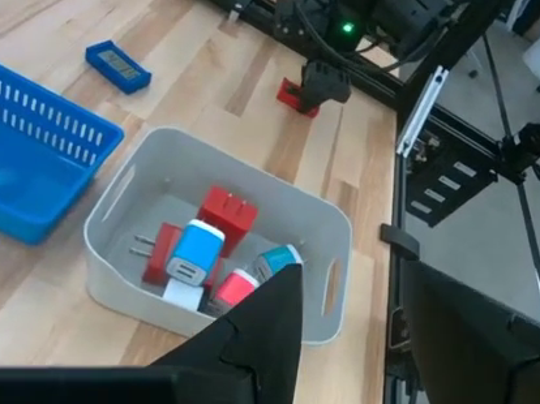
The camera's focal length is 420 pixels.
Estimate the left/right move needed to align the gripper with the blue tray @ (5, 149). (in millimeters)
Left: 279 mm
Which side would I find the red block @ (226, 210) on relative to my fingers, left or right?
Left
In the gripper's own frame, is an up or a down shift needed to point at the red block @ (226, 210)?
Down
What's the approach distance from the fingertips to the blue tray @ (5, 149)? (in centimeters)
25.5 cm
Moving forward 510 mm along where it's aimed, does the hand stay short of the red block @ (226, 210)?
No
